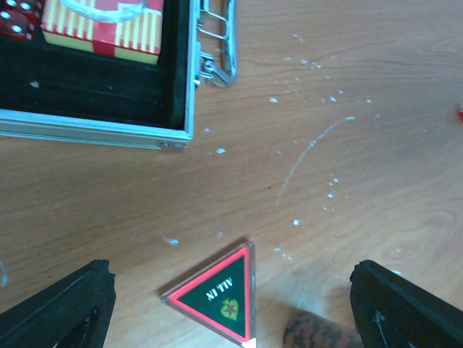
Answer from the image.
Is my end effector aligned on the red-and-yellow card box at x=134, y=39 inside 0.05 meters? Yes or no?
No.
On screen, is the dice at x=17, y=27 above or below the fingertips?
The dice at x=17, y=27 appears above the fingertips in the image.
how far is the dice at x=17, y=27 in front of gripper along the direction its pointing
0.108 meters ahead.
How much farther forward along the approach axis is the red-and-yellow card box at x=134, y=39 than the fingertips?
0.121 meters ahead.
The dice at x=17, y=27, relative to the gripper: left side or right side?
From what I can see, left.
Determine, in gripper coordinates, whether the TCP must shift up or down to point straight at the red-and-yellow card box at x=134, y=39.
You'd move up.
